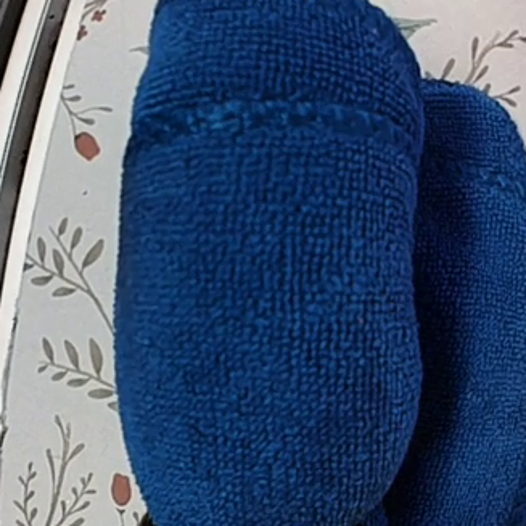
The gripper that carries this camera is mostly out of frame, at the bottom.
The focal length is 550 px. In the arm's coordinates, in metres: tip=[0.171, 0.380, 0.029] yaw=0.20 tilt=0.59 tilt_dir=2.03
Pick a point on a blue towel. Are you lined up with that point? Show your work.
Blue towel: pixel (271, 372)
Going straight down, the gripper lands at: (268, 478)
Gap right in the image ~ 0.008 m
Gap up in the image ~ 0.031 m
Image right, in the arm's axes = (cos(yaw), sin(yaw)) = (cos(0.20), sin(0.20)) = (0.980, 0.199)
Image up, in the arm's axes = (-sin(yaw), cos(yaw)) = (-0.199, 0.980)
Move = gap right * image right + gap up * image up = 0.008 * (0.980, 0.199) + 0.031 * (-0.199, 0.980) = (0.002, 0.032) m
Target = tip + move = (0.171, 0.380) + (0.002, 0.032) = (0.173, 0.412) m
Distance to move = sqrt(0.002**2 + 0.032**2) = 0.032 m
Lined up (within 0.02 m)? 0.032 >= 0.02, so no
